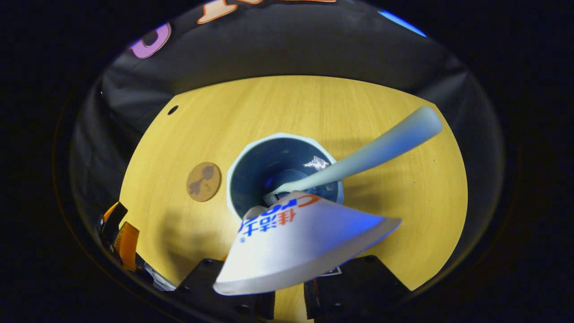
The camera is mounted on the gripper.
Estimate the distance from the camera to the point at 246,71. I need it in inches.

12.7 inches

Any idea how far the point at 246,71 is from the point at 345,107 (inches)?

12.2 inches

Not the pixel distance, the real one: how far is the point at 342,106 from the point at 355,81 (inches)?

6.1 inches

